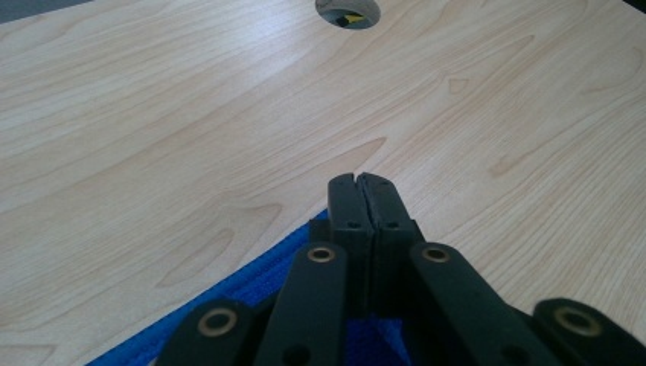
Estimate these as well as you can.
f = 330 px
Tell me how far it is between the surface at (x=238, y=32) and the surface at (x=270, y=119). Answer in a sentence.
Answer:
Between the surface at (x=238, y=32) and the surface at (x=270, y=119), the distance is 7.5 centimetres.
Estimate how far from the lens the surface at (x=238, y=32) is. Answer in a sentence.
Answer:
From the viewpoint of this photo, the surface at (x=238, y=32) is 21.4 centimetres away.
What depth does the camera see the surface at (x=122, y=86) at? Answer in a sentence.
Answer:
The z-distance from the camera to the surface at (x=122, y=86) is 18.0 centimetres.
please estimate depth for the surface at (x=454, y=234)
Answer in a sentence.
Answer:
The image puts the surface at (x=454, y=234) at a depth of 16.3 centimetres.
the depth at the surface at (x=232, y=240)? Answer in a sentence.
Answer:
Looking through the camera, the surface at (x=232, y=240) is about 14.7 centimetres away.
How far is the surface at (x=288, y=203) away from the surface at (x=454, y=234)? Answer in a sentence.
Answer:
Going straight from the surface at (x=288, y=203) to the surface at (x=454, y=234) covers 8.3 centimetres.
